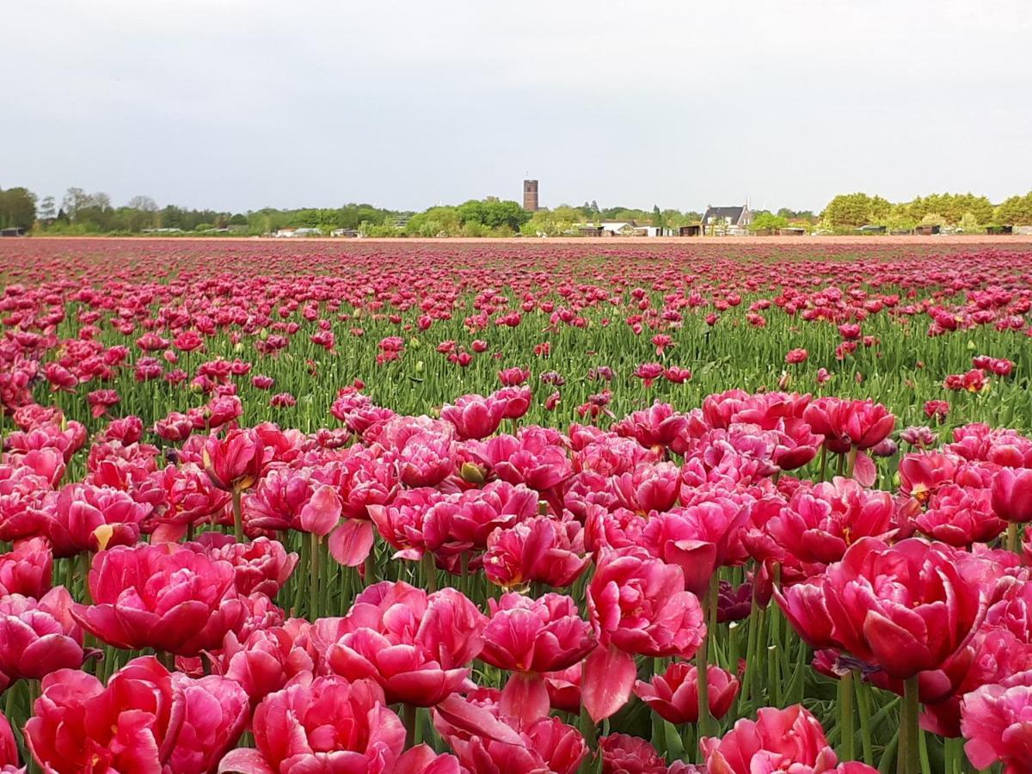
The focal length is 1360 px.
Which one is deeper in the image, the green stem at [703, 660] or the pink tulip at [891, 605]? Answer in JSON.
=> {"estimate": "green stem"}
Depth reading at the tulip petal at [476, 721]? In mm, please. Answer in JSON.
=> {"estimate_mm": 676}
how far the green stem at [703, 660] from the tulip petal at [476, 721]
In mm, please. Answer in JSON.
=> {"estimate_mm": 178}
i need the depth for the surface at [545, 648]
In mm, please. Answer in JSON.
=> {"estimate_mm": 737}
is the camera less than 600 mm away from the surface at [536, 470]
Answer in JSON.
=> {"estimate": false}
